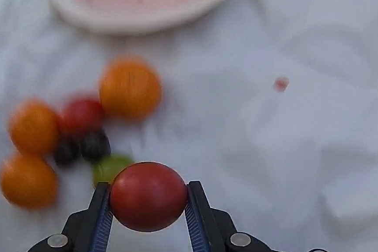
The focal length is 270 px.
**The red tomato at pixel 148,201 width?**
1.3 inches.

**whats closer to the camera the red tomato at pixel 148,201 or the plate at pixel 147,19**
The red tomato.

